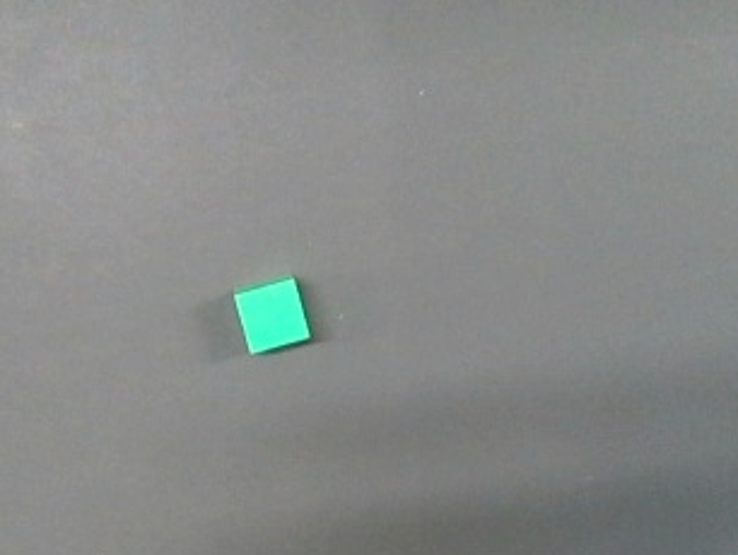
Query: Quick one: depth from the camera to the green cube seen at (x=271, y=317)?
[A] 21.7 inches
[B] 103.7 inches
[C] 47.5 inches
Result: A
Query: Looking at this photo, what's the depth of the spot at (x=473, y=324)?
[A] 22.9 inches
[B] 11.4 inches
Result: A
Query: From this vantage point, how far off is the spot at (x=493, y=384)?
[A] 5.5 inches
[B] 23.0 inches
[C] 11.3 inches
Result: B
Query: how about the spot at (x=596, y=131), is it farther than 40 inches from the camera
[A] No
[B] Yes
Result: A
